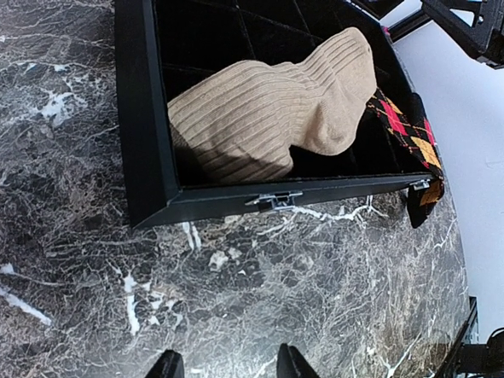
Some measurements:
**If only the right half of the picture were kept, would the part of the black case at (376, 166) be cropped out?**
no

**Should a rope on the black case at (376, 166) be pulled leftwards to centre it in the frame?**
yes

